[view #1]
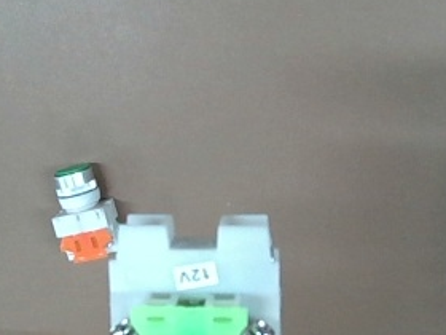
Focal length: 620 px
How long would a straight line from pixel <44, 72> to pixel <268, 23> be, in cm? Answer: My estimate is 15.5 centimetres.
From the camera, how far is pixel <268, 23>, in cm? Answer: Estimated at 40.7 centimetres.
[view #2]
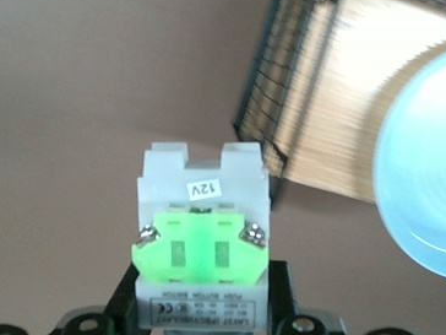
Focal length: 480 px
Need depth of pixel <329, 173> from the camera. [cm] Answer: 36.1 centimetres from the camera.
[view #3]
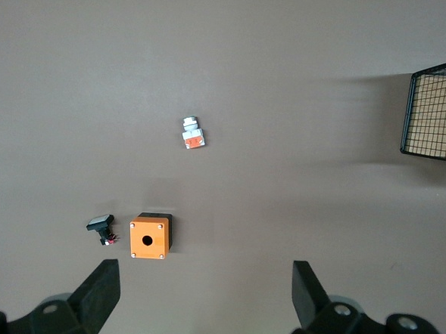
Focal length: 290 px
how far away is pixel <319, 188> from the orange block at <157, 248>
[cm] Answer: Approximately 35.5 centimetres.
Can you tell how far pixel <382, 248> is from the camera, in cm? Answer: It's 62.2 centimetres away.
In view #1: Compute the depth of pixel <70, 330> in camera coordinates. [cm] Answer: Its depth is about 46.3 centimetres.
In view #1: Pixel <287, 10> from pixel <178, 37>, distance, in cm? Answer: Roughly 7.3 centimetres in a straight line.
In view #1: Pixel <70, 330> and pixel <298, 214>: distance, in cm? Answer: That's roughly 19.3 centimetres.
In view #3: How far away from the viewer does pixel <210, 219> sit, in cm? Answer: Close to 64.3 centimetres.
